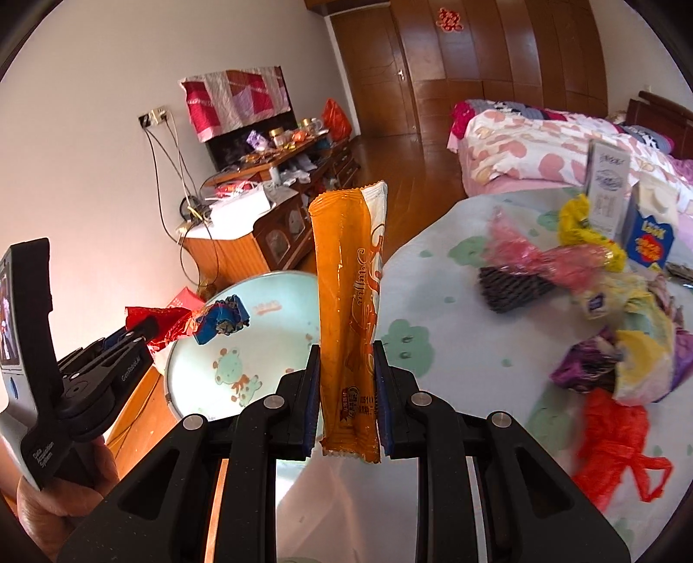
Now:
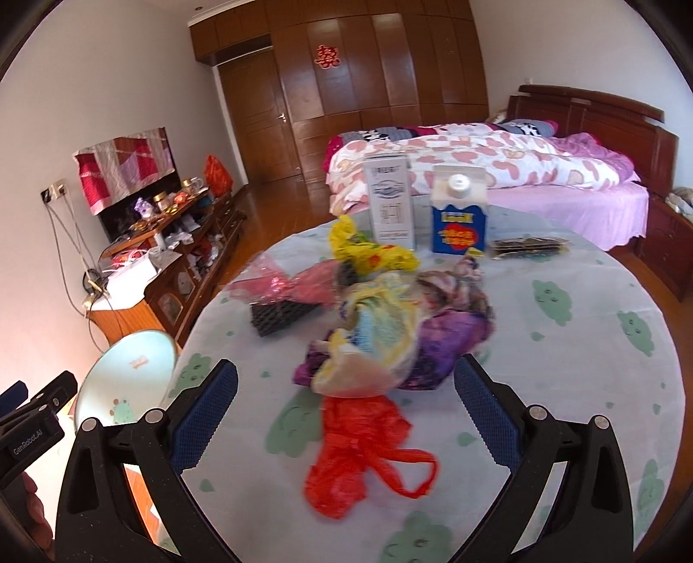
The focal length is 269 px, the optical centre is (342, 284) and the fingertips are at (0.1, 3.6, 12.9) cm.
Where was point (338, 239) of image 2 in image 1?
[571, 218]
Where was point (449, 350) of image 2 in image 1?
[684, 368]
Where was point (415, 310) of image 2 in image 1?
[669, 322]
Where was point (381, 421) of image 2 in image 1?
[645, 432]
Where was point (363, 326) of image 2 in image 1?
[650, 331]
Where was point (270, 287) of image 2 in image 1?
[521, 256]
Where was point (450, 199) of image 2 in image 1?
[653, 211]
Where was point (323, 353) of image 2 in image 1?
[601, 351]
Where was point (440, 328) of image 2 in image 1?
[685, 345]
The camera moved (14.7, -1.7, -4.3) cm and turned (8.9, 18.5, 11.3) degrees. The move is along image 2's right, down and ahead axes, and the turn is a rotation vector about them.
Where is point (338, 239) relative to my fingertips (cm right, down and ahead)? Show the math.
Same point in image 1: (571, 218)
Lens distortion: too large to triangulate
Estimated depth ≈ 30.6 cm
Right of the camera = (x - centre x) × depth / focal length = (338 - 342) × 30.6 / 269 = -0.5 cm
Down from the camera = (y - centre y) × depth / focal length = (239 - 284) × 30.6 / 269 = -5.1 cm
Offset = (right, down, depth) - fingertips = (-0.5, -5.1, 30.6) - (0.1, 3.6, 12.9) = (-0.6, -8.7, 17.7) cm
Between the fingers? no
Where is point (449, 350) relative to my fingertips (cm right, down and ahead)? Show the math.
Same point in image 1: (684, 368)
Lens distortion: too large to triangulate
Estimated depth ≈ 16.0 cm
Right of the camera ≈ 6.9 cm
Down from the camera ≈ 4.3 cm
Offset = (right, down, depth) - fingertips = (6.9, 4.3, 16.0) - (0.1, 3.6, 12.9) = (6.8, 0.7, 3.1) cm
Between the fingers? no
